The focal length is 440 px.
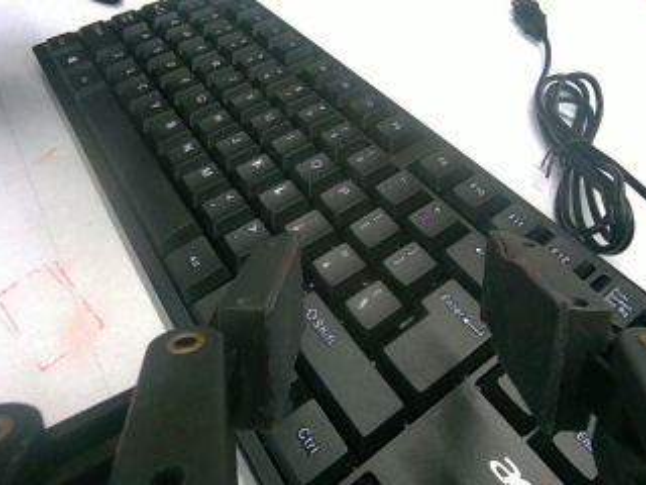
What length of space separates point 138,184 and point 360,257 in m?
0.096

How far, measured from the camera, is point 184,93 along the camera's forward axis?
215 mm

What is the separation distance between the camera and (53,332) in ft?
0.535

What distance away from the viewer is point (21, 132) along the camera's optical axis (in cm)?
23.7

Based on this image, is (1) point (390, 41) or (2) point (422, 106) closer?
(2) point (422, 106)

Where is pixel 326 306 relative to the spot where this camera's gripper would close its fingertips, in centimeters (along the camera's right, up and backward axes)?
(-1.6, -1.2, -3.1)

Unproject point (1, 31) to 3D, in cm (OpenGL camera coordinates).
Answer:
(-21.3, 14.0, -30.6)

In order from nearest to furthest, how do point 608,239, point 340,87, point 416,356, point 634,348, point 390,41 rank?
point 634,348
point 416,356
point 608,239
point 340,87
point 390,41

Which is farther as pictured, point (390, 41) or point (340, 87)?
point (390, 41)

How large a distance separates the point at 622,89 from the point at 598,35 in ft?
0.194

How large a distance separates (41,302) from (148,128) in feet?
0.277

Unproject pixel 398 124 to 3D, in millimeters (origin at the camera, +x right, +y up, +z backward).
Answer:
(33, 51, -186)

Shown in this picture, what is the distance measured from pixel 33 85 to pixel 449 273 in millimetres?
261

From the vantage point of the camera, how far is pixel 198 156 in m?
0.186

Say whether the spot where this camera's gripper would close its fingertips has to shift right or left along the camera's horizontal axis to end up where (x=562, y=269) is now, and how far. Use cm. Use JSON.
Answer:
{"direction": "right", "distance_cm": 2.8}

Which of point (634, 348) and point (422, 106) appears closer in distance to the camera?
point (634, 348)

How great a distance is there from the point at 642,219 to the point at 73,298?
0.756 ft

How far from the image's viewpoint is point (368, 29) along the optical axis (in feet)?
0.927

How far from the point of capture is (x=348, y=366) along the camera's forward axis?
0.411ft

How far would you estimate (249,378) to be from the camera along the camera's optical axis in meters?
0.076

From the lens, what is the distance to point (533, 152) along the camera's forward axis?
0.668 ft

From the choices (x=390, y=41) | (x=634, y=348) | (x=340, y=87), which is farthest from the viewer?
(x=390, y=41)

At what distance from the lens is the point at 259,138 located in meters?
0.192

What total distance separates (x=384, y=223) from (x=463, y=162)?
1.82 inches

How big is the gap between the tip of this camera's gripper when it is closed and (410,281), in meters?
0.029

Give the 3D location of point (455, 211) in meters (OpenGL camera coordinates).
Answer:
(0.049, 0.012, -0.160)

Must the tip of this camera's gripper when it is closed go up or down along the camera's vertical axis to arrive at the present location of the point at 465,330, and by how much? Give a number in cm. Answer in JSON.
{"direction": "down", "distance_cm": 1.8}
